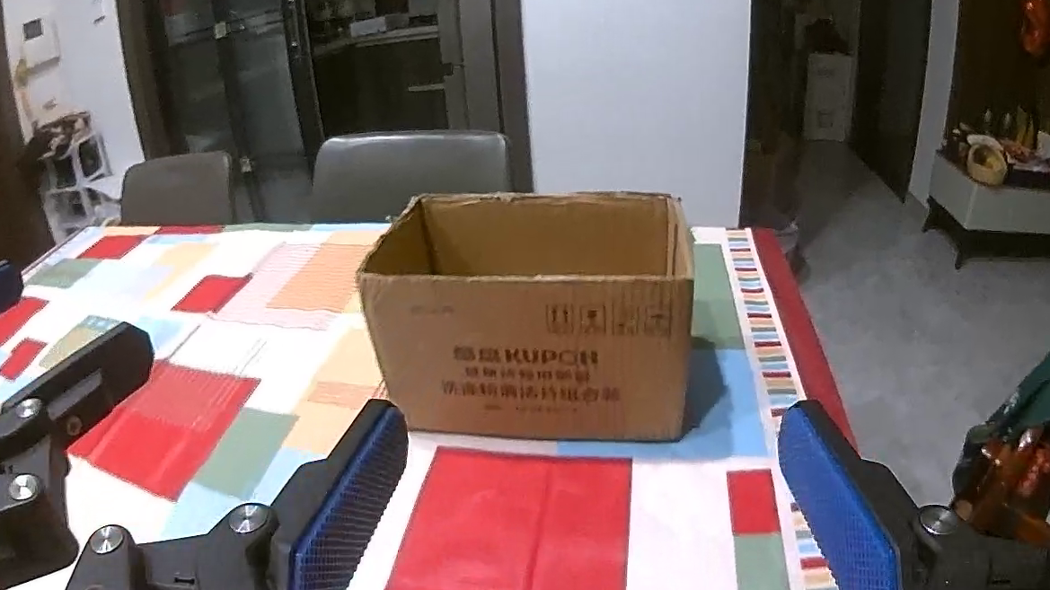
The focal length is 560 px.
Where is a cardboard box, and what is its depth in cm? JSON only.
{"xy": [512, 313], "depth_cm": 36.5}
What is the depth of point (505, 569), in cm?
32.3
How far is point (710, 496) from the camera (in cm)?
37.2
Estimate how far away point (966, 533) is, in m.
0.07
